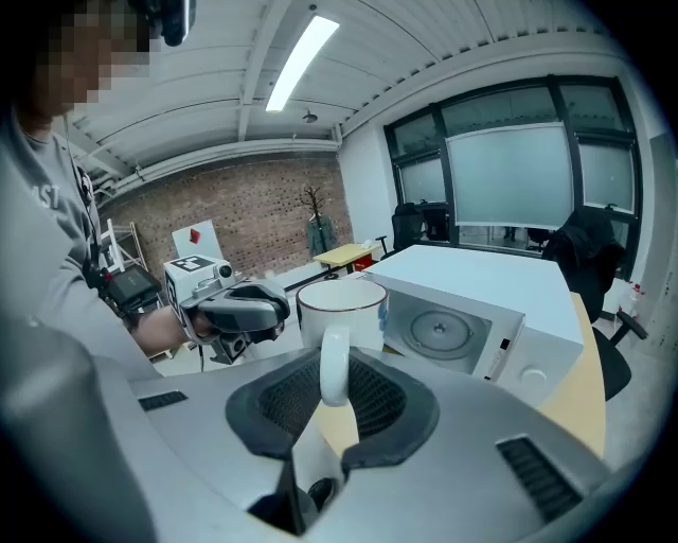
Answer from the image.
Is it the spot at pixel [470, 165] or the spot at pixel [375, 255] that's farther from the camera?
spot at pixel [375, 255]

If I'm looking through this camera, how far away is the spot at pixel [384, 124] (metres)? Digits only.
2.20

Checking: how far is the spot at pixel [260, 172] from my camera right now (metres)? Digits only.
2.41

the camera and the spot at pixel [397, 193] less than 6.3 m apart?
Yes.

need distance the spot at pixel [295, 255] to the spot at pixel [397, 193]
In metres, please. Digits only.
2.27

From where this photo was taken, how far away is the spot at pixel [295, 255] (metres)? Digits only.
3.08

Estimate how far from the lens the spot at pixel [331, 275] is. In metres, please. Digits only.
3.28

Using depth, how far is the spot at pixel [331, 275] from the spot at pixel [375, 255] (metres)? Digits only.
0.99

